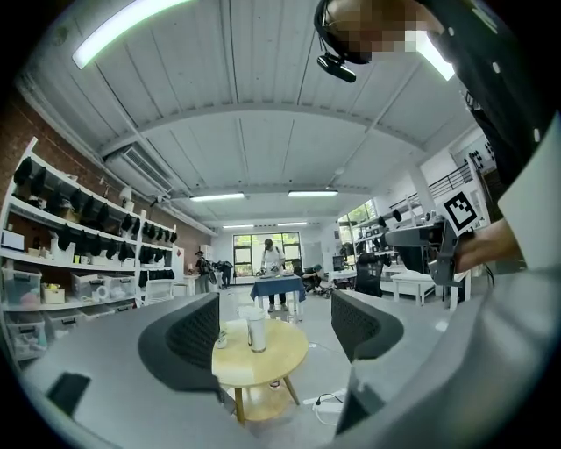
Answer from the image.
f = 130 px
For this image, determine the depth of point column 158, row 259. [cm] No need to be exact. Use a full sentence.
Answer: The camera is separated from point column 158, row 259 by 200 centimeters.
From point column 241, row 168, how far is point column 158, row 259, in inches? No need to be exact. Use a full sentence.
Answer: From point column 241, row 168 to point column 158, row 259 it is 97 inches.
